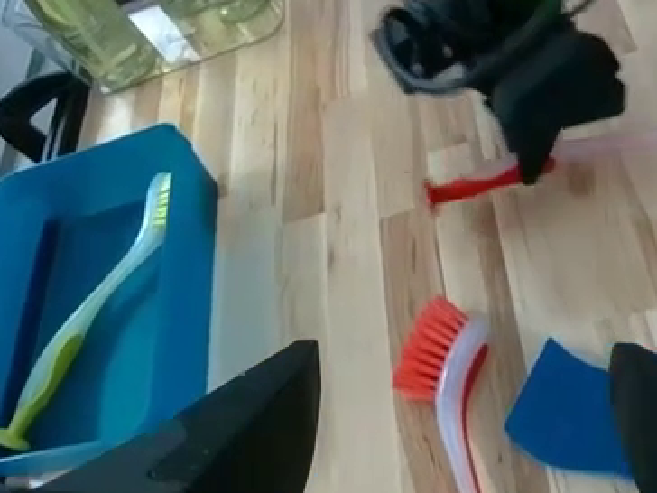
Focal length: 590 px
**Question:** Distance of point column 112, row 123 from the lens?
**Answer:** 0.652m

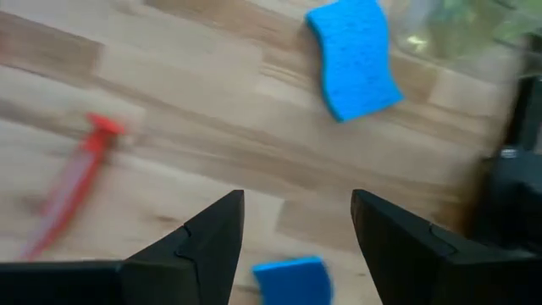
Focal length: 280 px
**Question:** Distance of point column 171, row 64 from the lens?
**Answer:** 0.249m

